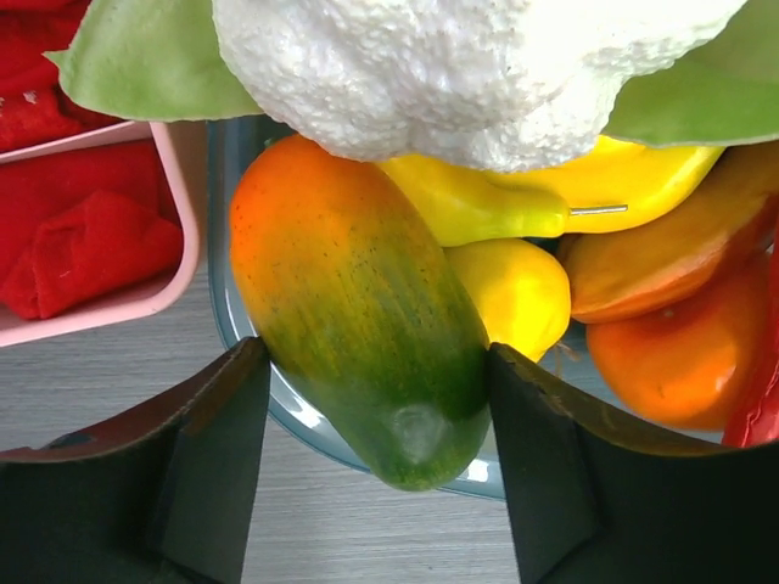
I want to know how far the green-and-orange fruit @ (353, 316) is from the camera.
Answer:
That's 11.8 centimetres.
From the wrist camera view, is the bowl @ (223, 280) on the gripper's left side?
Answer:
yep
Is the gripper more to the left than the white cauliflower @ (487, 73) is?
Answer:
yep
Relative to my fingertips, how far to the side is the green-and-orange fruit @ (353, 316)?
Answer:
About 0.6 centimetres to the left, I think.
From the fingertips, how far forward (along the gripper axis) is the bowl @ (223, 280)?
Answer:
That'd be 2.6 centimetres.
